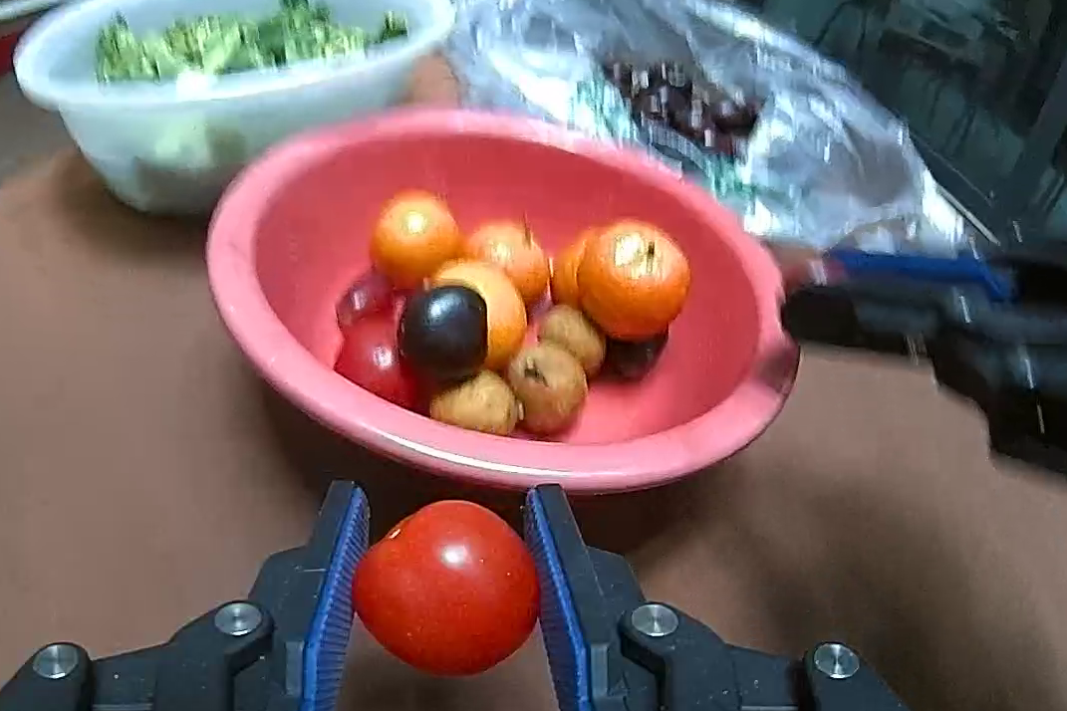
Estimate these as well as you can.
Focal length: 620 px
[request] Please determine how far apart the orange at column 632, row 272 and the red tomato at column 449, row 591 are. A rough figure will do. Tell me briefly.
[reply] approx 14cm
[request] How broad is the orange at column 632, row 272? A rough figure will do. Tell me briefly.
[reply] About 4cm across.
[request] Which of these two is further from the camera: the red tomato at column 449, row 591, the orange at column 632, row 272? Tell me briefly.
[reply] The more distant is the orange.
